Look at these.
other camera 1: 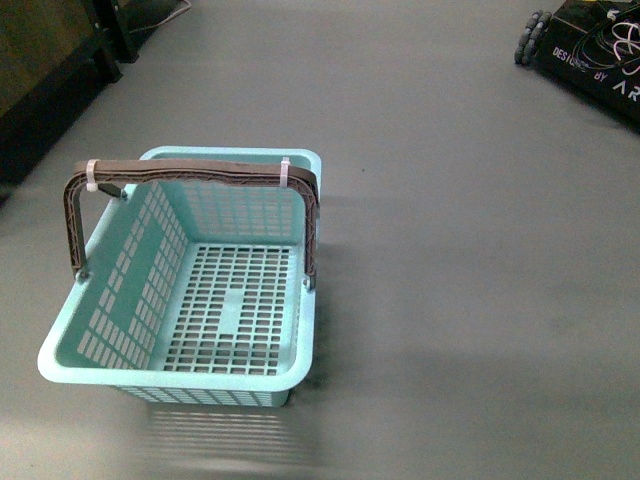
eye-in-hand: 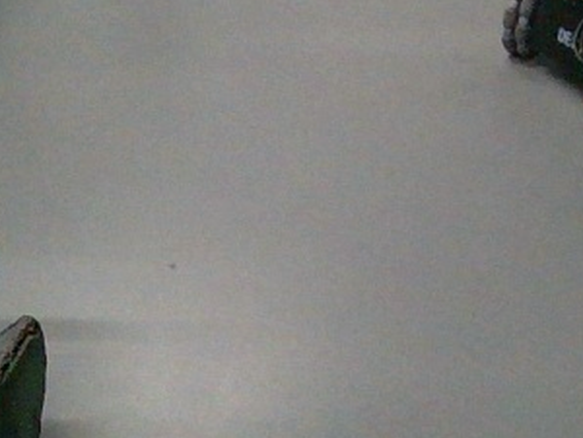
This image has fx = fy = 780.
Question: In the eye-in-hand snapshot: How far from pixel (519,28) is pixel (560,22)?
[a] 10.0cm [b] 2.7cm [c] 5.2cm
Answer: [a] 10.0cm

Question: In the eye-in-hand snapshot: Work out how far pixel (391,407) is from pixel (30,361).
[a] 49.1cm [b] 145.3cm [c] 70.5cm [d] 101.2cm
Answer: [c] 70.5cm

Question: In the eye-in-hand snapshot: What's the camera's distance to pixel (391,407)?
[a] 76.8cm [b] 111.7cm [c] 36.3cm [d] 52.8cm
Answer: [a] 76.8cm

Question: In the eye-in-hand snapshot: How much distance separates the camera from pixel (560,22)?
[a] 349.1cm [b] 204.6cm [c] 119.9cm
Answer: [c] 119.9cm

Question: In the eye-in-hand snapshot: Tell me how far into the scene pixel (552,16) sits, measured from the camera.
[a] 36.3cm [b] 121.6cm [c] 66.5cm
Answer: [b] 121.6cm

